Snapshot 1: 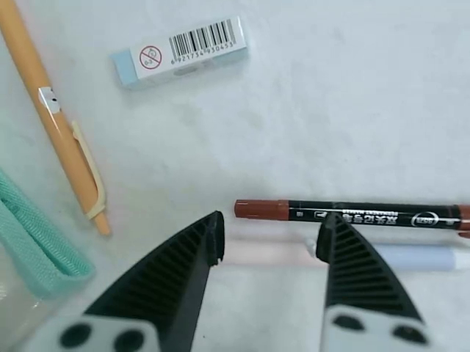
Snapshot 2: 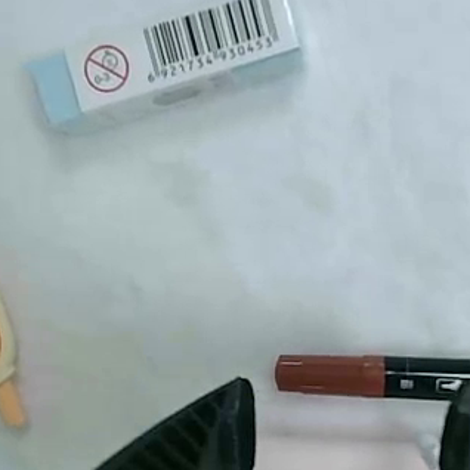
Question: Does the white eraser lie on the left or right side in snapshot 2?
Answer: left

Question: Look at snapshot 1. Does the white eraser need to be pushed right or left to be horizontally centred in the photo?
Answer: right

